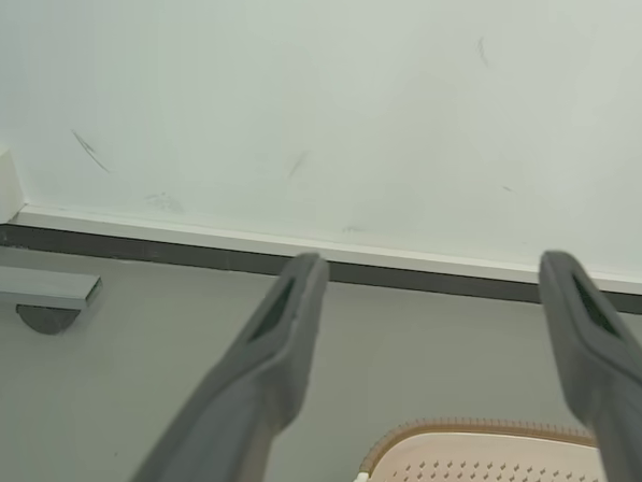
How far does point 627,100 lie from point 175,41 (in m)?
0.54

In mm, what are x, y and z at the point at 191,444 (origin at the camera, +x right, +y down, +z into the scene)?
(-16, 25, 70)

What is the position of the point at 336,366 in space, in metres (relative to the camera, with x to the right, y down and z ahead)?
(0.021, 0.163, 0.695)

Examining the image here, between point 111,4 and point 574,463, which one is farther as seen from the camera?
point 111,4

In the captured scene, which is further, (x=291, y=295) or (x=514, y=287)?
(x=514, y=287)

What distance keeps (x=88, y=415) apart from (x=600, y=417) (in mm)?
654

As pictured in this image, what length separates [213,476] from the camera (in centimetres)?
6.7

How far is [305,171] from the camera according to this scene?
0.71m

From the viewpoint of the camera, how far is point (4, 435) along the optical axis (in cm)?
61.4

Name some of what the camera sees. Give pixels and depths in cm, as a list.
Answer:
- basket [473, 473]: 48.0 cm

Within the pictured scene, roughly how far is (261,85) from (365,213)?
0.22 metres

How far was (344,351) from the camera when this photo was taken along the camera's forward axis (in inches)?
28.14

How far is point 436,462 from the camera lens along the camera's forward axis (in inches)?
18.41

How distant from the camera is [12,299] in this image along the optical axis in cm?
67.9

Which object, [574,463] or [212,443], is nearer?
[212,443]

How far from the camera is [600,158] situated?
25.08 inches

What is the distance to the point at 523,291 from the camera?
784mm

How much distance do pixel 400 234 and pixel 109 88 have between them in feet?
1.36
